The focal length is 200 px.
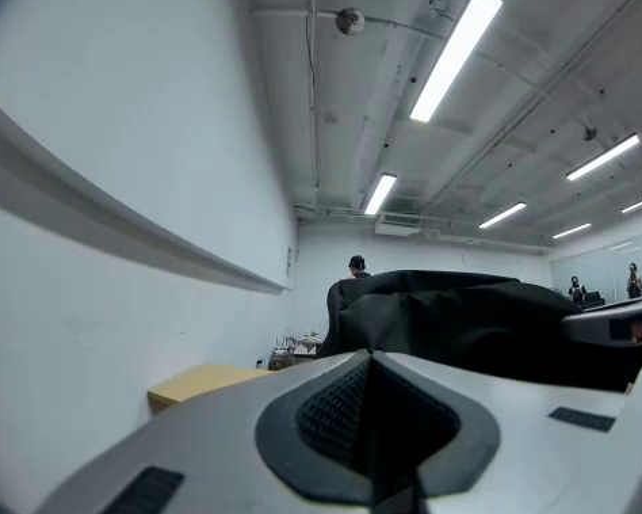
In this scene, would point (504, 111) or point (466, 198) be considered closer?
point (504, 111)

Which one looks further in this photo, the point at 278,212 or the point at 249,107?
the point at 278,212

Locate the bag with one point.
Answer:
(473, 315)

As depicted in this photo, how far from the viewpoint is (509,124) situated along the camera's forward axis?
5.175 ft

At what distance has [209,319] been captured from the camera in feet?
4.695

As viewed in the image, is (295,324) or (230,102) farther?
(295,324)

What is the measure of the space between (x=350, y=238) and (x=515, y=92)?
381.1cm

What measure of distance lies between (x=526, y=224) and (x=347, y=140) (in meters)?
5.662

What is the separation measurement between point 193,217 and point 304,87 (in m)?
1.613

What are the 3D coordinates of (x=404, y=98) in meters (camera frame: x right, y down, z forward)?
(0.838, -1.764, 1.776)

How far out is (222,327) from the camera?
1.634 m

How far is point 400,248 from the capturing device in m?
4.373

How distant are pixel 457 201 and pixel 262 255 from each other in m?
4.123

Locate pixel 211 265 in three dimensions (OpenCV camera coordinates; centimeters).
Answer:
(-81.1, 6.0, 148.4)

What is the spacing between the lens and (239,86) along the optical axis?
1.202 m

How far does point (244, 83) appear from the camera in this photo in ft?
4.137

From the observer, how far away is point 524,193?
2959 millimetres

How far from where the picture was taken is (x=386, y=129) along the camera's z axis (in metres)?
2.146
